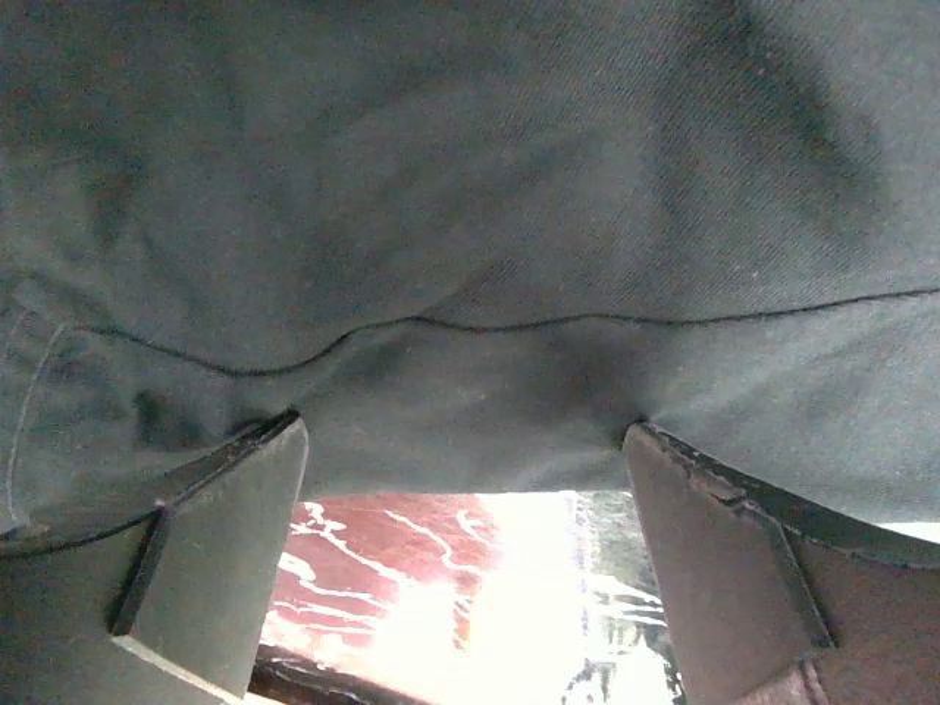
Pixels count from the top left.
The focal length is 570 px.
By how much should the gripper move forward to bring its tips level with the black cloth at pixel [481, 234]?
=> 1.3 cm.
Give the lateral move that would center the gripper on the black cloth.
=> Right by 0.4 cm.
